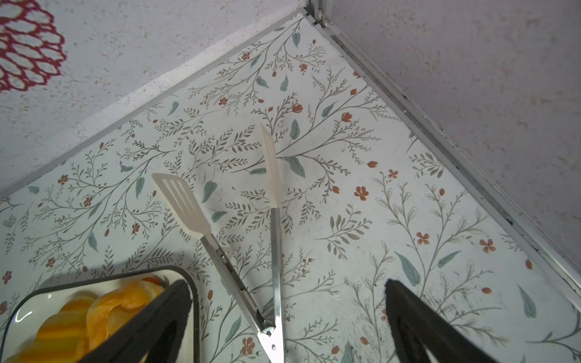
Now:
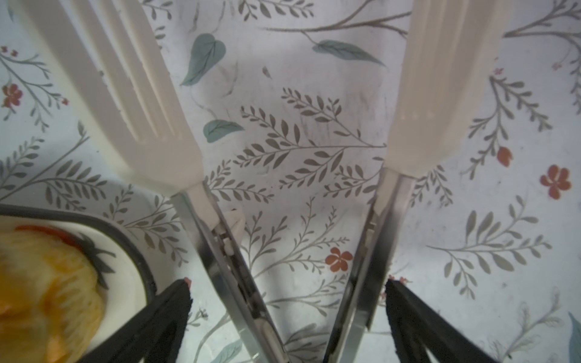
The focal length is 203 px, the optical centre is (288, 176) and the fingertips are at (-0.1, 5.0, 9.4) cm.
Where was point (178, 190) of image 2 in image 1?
[202, 236]
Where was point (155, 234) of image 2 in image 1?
[195, 271]
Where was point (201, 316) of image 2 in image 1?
[219, 309]
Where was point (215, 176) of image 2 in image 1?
[218, 236]
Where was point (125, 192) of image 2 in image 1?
[181, 255]
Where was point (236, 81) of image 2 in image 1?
[222, 195]
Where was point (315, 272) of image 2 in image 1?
[269, 268]
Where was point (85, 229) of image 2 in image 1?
[166, 272]
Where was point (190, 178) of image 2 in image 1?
[206, 231]
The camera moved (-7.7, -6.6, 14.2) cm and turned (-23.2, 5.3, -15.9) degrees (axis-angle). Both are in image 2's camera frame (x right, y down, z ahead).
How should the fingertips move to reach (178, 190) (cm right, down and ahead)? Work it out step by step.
Same point in image 1: (202, 236)
Lens distortion: small, but non-square pixels can throw off triangulation
Depth ≈ 7.7 cm
Right of the camera = (x - centre x) × depth / focal length = (178 - 288) × 7.7 / 203 = -4.2 cm
Down from the camera = (y - centre y) × depth / focal length = (190 - 176) × 7.7 / 203 = 0.5 cm
From the fingertips = (right, down, depth) - fingertips = (-4.2, 0.5, 7.7) - (-0.1, 5.0, 9.4) = (-4.1, -4.5, -1.7) cm
Between the fingers? no
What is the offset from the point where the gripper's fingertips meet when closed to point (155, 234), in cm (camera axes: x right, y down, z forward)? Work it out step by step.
Same point in image 1: (195, 271)
Lens distortion: small, but non-square pixels can throw off triangulation
Depth ≈ 12.1 cm
Right of the camera ≈ -7.9 cm
Down from the camera ≈ 3.3 cm
From the fingertips = (right, down, depth) - fingertips = (-7.9, 3.3, 12.1) - (-0.1, 5.0, 9.4) = (-7.8, -1.7, 2.7) cm
Between the fingers? no
